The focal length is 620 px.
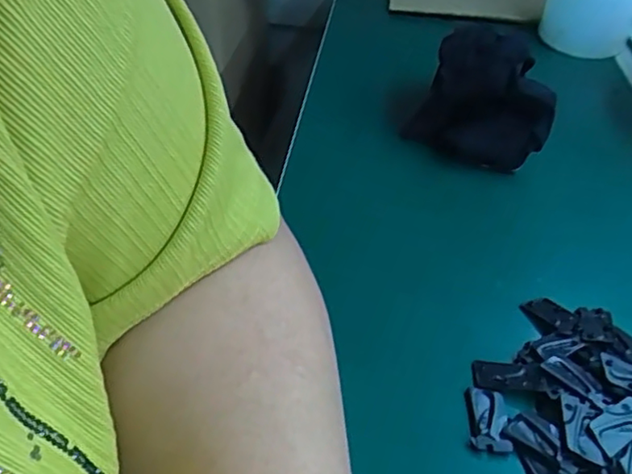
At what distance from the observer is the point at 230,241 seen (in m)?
0.238

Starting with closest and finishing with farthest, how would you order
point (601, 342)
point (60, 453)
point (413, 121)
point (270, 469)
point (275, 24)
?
1. point (60, 453)
2. point (270, 469)
3. point (601, 342)
4. point (413, 121)
5. point (275, 24)

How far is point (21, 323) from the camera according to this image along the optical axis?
16.4cm

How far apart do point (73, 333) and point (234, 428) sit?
60 millimetres

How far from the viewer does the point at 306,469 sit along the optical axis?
191 mm

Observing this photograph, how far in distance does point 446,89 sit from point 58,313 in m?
0.359

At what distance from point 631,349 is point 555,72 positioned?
1.138 feet

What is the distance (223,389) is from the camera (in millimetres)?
210

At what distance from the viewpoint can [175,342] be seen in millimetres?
227

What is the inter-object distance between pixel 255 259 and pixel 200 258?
0.027 m

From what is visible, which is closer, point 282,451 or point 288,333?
point 282,451

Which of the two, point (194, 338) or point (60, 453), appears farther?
point (194, 338)

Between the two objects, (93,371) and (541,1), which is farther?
(541,1)

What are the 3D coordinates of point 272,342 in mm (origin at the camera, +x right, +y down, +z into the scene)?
(-16, 38, 226)

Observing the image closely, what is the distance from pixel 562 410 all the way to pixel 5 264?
0.796 feet

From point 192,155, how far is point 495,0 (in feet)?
2.245

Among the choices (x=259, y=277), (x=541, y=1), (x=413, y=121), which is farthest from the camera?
(x=541, y=1)

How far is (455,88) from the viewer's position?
0.456 m

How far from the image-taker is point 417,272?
425 millimetres

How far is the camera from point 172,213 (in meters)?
0.214

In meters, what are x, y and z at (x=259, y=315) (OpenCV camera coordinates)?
(-0.021, 0.029, 0.232)

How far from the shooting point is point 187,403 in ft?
0.696

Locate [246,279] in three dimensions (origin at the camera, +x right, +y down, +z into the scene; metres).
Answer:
(-0.027, 0.016, 0.242)
